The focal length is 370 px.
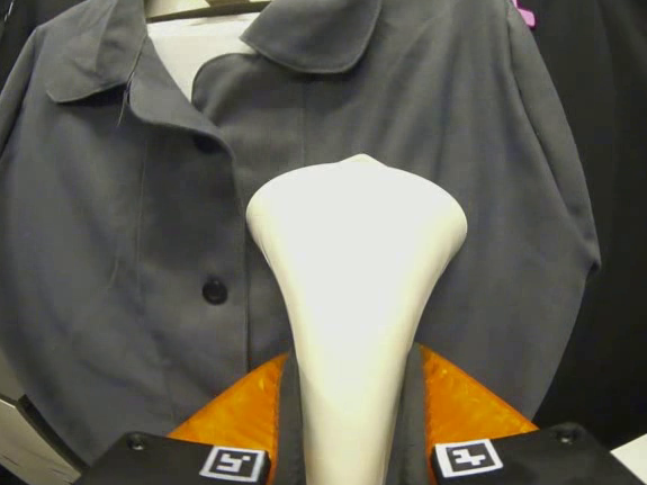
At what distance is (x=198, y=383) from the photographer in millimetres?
218

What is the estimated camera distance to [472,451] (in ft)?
0.221

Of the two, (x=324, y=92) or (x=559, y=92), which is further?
(x=559, y=92)

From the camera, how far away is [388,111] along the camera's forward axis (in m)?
0.192

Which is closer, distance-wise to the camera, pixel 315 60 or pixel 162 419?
pixel 315 60

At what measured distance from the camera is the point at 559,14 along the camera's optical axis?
677 millimetres

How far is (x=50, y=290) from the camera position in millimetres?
208

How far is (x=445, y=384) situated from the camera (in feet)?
0.357

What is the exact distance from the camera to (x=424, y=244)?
149 millimetres

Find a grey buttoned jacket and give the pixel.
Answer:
(341, 147)

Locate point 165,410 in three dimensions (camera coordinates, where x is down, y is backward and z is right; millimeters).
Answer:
(142, -224, -115)

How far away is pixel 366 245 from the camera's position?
0.473 ft

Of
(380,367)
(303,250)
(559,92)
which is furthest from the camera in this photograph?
(559,92)

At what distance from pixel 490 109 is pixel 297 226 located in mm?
142

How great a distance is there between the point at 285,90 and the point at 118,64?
4.28 inches

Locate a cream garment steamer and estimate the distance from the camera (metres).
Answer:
(353, 257), 0.143 metres

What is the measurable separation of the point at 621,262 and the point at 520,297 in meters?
0.959

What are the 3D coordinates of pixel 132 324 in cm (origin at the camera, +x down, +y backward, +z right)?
(6.4, -21.3, -12.5)

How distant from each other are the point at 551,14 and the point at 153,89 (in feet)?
3.535
